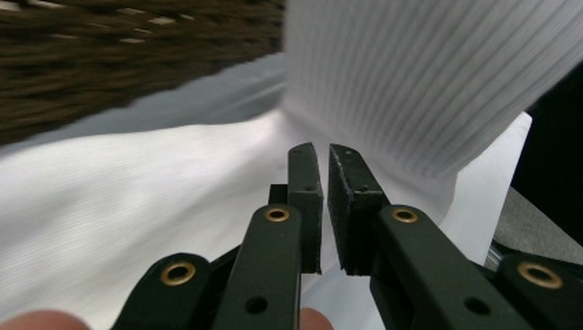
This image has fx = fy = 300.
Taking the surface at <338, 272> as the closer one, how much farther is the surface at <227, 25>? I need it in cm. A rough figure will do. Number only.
3
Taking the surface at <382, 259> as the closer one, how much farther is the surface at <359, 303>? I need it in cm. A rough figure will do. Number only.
5
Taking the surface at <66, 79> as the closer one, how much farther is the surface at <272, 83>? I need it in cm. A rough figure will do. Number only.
8
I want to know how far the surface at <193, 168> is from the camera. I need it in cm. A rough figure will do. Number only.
13
